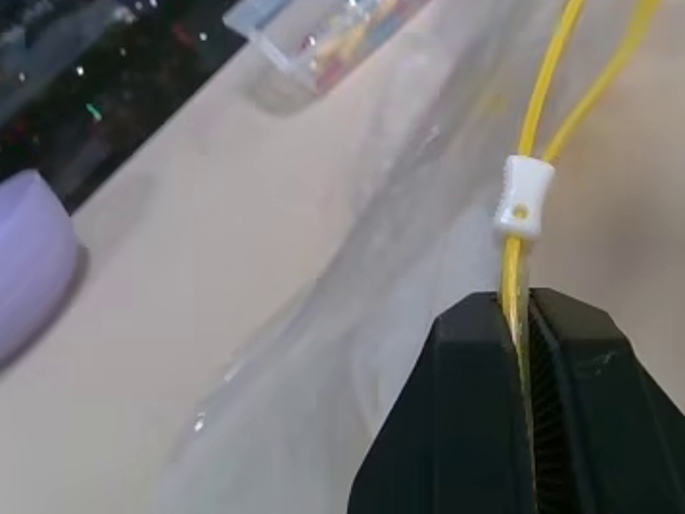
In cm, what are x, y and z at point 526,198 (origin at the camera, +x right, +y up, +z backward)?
(2.4, 0.7, -9.6)

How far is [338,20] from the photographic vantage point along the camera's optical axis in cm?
43.4

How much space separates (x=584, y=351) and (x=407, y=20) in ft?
1.239

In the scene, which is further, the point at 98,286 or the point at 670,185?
the point at 98,286

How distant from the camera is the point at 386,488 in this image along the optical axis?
0.214ft

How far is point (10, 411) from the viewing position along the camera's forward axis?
0.395m

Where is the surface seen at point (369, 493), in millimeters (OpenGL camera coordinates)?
(2, -20, -65)

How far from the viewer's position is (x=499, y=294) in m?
0.095

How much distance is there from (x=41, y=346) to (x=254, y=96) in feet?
0.650

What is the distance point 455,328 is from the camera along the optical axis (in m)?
0.082

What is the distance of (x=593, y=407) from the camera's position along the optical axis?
6.7 centimetres

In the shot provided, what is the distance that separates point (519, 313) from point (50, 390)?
1.105ft

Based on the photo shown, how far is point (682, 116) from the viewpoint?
205 millimetres

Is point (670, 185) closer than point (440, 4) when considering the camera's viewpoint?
Yes

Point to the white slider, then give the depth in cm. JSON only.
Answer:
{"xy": [524, 194], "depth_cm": 9.6}

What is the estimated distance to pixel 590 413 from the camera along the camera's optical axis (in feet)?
0.219
